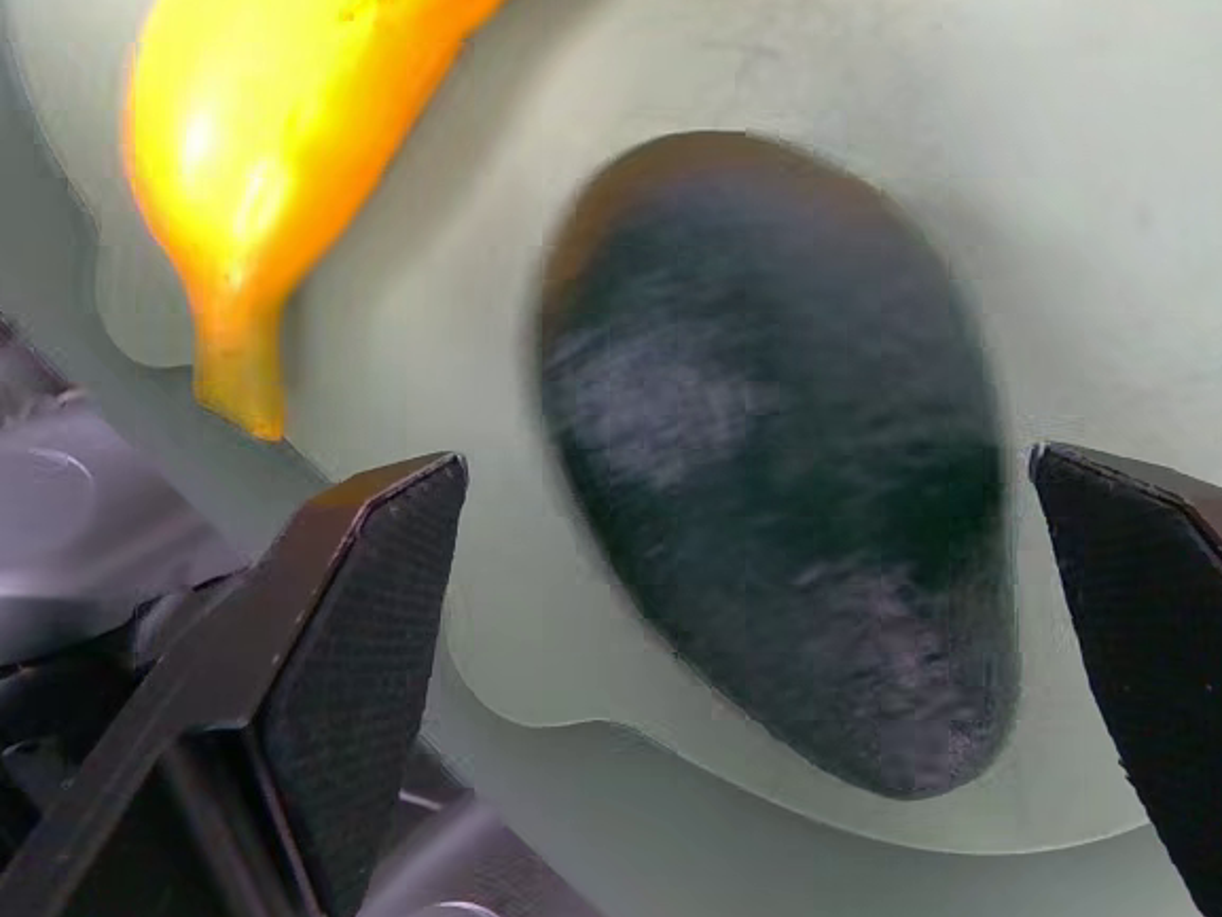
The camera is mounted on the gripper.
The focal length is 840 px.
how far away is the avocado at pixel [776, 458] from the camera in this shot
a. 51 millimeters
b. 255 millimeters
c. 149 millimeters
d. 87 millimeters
d.
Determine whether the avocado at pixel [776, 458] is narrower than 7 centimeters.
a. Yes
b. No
a.
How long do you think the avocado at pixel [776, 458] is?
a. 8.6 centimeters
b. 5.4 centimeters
a.
